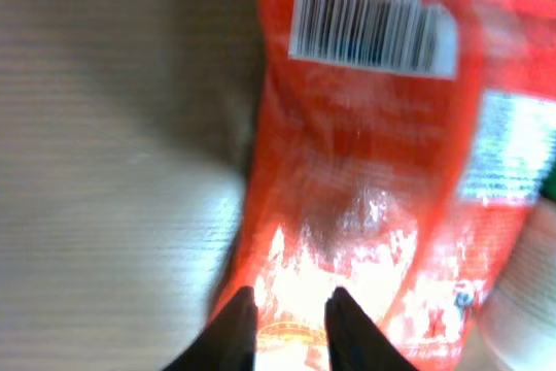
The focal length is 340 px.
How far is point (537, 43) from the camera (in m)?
0.100
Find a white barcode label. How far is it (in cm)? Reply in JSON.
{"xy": [382, 35], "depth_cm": 9.0}
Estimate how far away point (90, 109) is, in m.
0.119
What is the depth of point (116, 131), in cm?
12.2
